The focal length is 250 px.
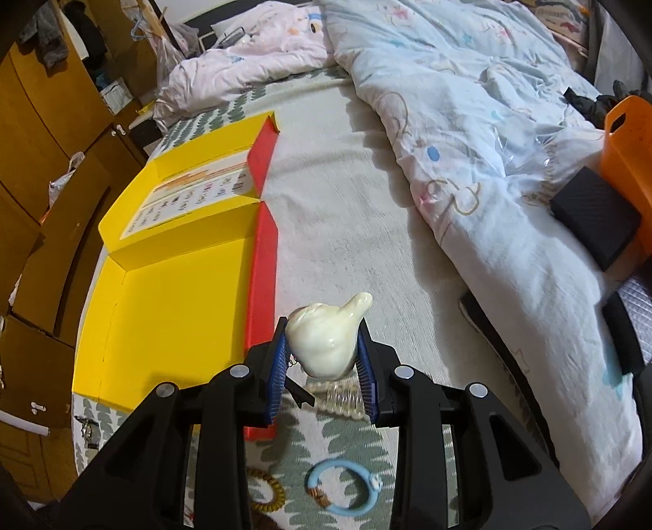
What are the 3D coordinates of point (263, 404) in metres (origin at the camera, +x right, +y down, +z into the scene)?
(-0.018, 0.044, 0.068)

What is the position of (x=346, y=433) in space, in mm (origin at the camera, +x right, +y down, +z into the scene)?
(22, 151, 185)

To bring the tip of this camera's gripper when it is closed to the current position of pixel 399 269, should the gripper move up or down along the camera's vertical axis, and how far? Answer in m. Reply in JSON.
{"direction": "up", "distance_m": 0.028}

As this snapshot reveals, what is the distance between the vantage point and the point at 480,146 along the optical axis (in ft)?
0.82

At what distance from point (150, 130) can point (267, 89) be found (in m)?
1.08

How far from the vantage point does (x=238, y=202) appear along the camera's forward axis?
30.6cm

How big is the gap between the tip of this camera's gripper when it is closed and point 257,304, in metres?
0.11

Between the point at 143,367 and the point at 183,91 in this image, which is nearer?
the point at 143,367

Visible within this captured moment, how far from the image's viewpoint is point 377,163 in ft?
1.16

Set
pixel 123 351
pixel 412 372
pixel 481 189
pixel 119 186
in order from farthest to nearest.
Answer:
pixel 119 186 → pixel 123 351 → pixel 481 189 → pixel 412 372

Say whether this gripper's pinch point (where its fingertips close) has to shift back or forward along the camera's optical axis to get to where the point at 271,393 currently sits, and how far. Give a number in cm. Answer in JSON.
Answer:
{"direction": "back", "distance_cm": 5.5}

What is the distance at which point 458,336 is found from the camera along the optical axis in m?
0.22

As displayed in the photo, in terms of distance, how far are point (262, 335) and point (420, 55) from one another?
0.81 m

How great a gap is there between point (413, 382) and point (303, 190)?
323 millimetres

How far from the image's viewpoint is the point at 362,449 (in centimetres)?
17.4

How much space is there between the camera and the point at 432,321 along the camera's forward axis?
0.764 feet

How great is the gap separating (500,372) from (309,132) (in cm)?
49.0

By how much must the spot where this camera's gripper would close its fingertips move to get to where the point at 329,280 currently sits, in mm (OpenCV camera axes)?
(7, -16, 146)

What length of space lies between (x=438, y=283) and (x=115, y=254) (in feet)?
1.65

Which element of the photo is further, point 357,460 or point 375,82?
point 375,82

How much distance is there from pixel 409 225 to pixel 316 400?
0.22 metres

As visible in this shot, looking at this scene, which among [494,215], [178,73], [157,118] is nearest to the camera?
[494,215]

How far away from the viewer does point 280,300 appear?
269 mm

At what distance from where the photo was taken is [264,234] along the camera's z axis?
0.27m

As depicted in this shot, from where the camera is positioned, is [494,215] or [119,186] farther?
[119,186]

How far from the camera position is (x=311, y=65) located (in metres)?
0.64

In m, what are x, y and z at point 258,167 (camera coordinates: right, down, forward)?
(-0.083, -0.124, 0.309)
